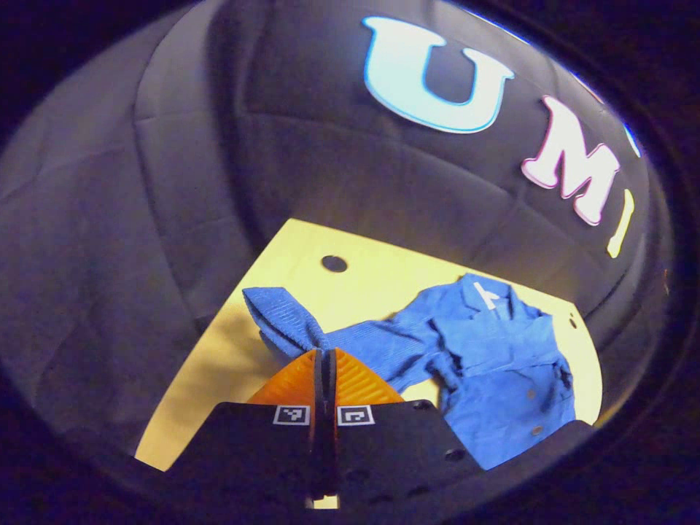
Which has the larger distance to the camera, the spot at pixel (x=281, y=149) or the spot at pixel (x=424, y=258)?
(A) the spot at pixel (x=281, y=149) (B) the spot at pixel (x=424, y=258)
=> B
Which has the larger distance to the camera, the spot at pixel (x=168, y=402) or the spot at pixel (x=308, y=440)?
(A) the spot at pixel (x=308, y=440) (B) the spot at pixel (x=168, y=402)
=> B
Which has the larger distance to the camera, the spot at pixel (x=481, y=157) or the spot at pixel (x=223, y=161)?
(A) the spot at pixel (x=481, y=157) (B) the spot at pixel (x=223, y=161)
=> B
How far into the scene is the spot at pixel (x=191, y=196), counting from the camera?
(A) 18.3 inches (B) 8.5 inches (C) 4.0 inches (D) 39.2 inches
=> A
